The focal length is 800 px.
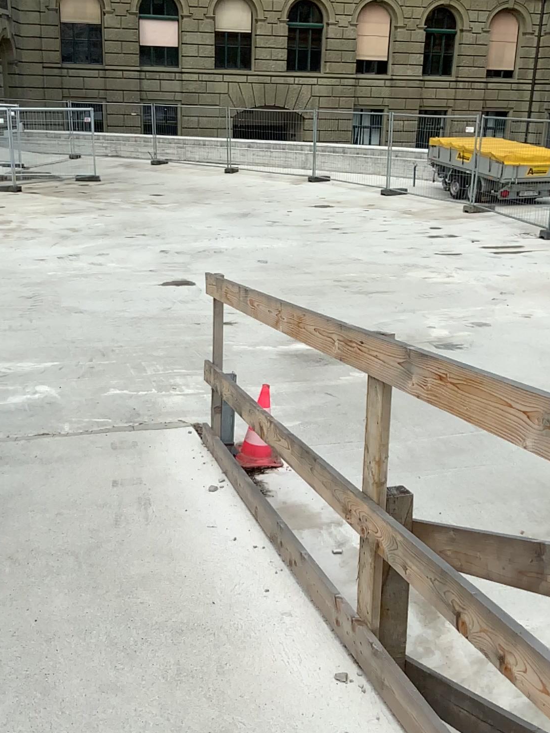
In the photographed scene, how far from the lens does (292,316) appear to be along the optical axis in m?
3.02

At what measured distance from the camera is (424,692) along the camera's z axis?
7.45ft

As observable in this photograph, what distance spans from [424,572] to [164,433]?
3.12 m

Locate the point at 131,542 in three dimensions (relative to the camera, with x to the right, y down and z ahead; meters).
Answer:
(-0.63, 0.77, 3.49)

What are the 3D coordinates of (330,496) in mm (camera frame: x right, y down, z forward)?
(180, 423, 2605)

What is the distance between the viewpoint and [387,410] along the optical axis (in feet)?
7.67

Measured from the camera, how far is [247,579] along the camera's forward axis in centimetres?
316

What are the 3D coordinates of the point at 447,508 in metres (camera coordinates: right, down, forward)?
(0.96, 0.79, 4.48)

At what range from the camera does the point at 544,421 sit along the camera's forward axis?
5.09ft

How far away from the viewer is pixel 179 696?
2.41 m

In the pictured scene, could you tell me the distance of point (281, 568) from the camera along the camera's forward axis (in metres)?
3.24

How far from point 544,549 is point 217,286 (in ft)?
8.06

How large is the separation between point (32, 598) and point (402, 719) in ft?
4.92

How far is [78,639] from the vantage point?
2.72 meters

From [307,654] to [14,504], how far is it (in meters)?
1.91

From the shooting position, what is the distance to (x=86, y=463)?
4.47 meters
